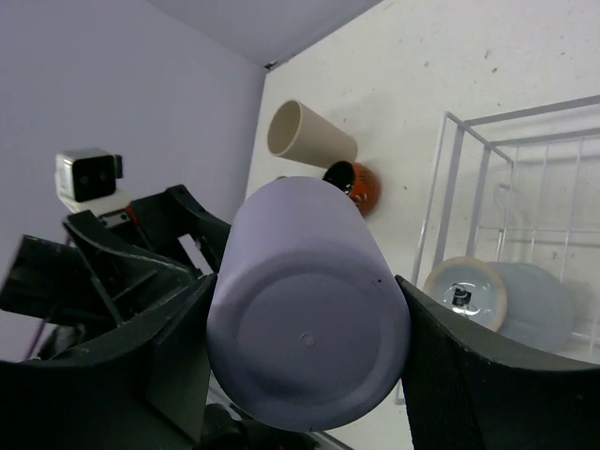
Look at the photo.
Q: How much distance separates the camera from the dish rack?
A: approximately 393 mm
Q: Looking at this photo, is the lavender tumbler or the orange-red mug farther from where the picture was taken?
A: the orange-red mug
Q: How wide must the gripper open to fit around the lavender tumbler?
A: approximately 57 mm
Q: What's the biggest dimension of the lavender tumbler?
A: approximately 88 mm
